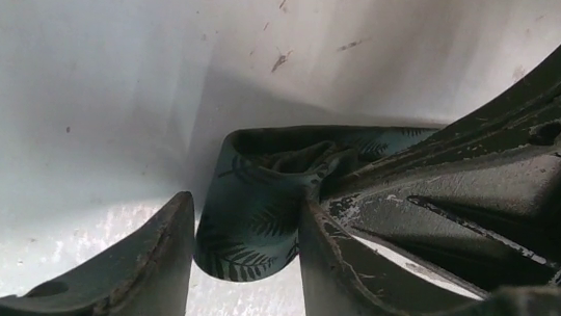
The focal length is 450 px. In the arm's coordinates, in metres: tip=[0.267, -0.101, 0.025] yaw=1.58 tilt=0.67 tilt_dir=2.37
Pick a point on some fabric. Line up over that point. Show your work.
Fabric: at (278, 161)
Where the gripper would land: (243, 207)
Gap right in the picture ≈ 0.016 m
Gap up in the picture ≈ 0.012 m
Picture right, in the arm's axes = (cos(yaw), sin(yaw)) = (cos(1.58), sin(1.58)) = (-0.009, 1.000)
Picture up, in the arm's axes = (-sin(yaw), cos(yaw)) = (-1.000, -0.009)
Move = gap right * picture right + gap up * picture up = 0.016 * (-0.009, 1.000) + 0.012 * (-1.000, -0.009) = (-0.012, 0.016) m
New position = tip + move = (0.267, -0.101) + (-0.012, 0.016) = (0.255, -0.085) m
Distance to move = sqrt((-0.012)^2 + 0.016^2) = 0.02000 m
Lined up to begin with (within 0.02 m)? 0.02000 >= 0.02, so no
